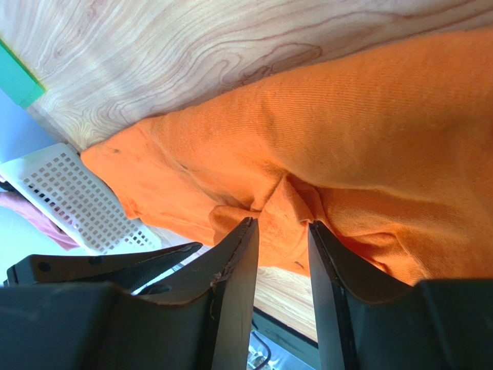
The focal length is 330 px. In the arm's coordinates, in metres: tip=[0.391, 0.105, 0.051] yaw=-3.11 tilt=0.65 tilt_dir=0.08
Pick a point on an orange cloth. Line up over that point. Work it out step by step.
Orange cloth: at (367, 137)
Going straight down, the gripper lands at: (289, 212)
Error right in the image ≈ 0.028 m
Error up in the image ≈ 0.065 m
Image right, in the arm's axes = (cos(yaw), sin(yaw)) = (cos(-3.11), sin(-3.11)) = (-1.000, -0.032)
Image up, in the arm's axes = (-sin(yaw), cos(yaw)) = (0.032, -1.000)
Move = error right · image right + error up · image up = 0.028 · (-1.000, -0.032) + 0.065 · (0.032, -1.000) = (-0.026, -0.066) m
Goal = tip + move = (0.391, 0.105) + (-0.026, -0.066) = (0.365, 0.039) m
Length of the move = √((-0.026)² + (-0.066)²) = 0.071 m
Lined up already (within 0.02 m)? 0.071 ≥ 0.02, so no
